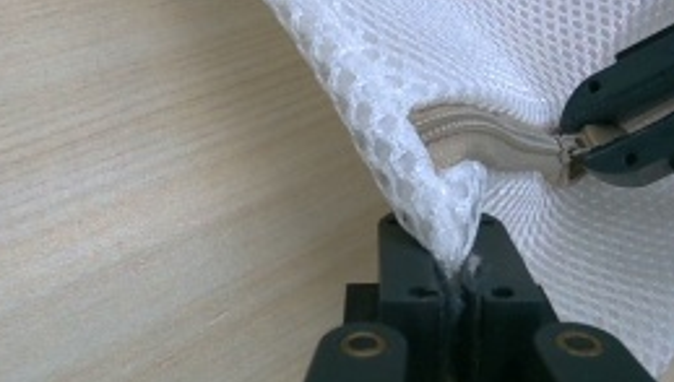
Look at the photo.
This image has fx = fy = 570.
Q: depth from camera for the point at (x=209, y=203)
Measure in cm.
A: 12.9 cm
Q: Kindly provide the distance between the point at (x=323, y=159) and the point at (x=134, y=14). Measure in cm.
A: 5.6 cm
Q: The point at (x=323, y=159) — depth, in cm?
A: 14.2 cm
